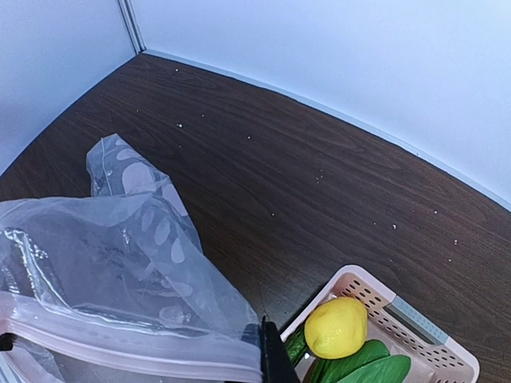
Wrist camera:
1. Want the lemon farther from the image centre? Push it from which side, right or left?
left
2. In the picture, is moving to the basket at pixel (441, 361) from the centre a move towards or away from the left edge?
away from
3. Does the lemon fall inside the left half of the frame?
no
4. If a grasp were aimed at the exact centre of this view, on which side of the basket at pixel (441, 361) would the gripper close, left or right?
left
